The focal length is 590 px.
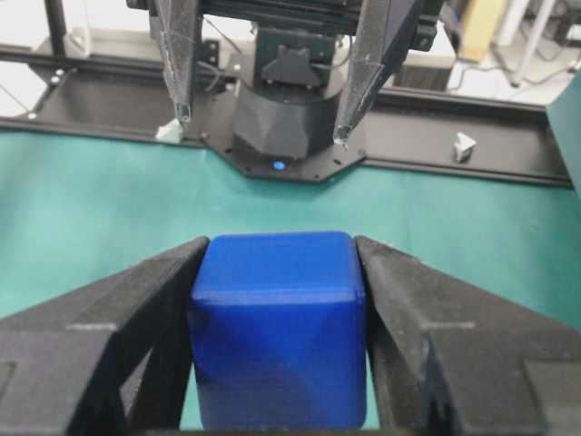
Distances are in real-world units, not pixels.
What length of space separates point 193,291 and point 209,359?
1.5 centimetres

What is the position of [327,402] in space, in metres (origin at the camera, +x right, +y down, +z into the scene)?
(0.009, 0.038, 0.128)

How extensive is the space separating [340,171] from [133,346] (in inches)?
22.15

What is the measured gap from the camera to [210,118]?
68.1cm

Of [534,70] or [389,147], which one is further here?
[534,70]

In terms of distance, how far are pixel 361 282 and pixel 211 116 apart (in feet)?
1.92

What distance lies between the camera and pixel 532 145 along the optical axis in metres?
0.73

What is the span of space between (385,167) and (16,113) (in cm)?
43.2

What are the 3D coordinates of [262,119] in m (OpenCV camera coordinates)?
(-0.025, -0.114, 0.627)

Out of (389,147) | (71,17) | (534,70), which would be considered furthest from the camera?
(534,70)

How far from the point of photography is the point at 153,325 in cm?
11.1

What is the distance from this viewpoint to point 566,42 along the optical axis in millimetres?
1498

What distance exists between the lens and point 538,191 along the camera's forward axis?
677 millimetres

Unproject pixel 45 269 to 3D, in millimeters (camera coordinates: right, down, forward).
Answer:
(-219, 39, 539)

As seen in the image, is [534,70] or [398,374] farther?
[534,70]

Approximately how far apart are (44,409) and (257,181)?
22.59 inches

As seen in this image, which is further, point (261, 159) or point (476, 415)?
point (261, 159)

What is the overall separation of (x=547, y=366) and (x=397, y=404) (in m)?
0.04

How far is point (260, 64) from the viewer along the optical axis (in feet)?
2.02

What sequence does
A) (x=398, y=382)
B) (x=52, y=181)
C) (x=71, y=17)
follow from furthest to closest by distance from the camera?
(x=71, y=17) > (x=52, y=181) > (x=398, y=382)

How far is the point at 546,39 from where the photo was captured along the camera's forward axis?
1512 millimetres

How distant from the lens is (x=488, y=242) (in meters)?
0.61

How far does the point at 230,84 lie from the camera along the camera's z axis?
73.2cm
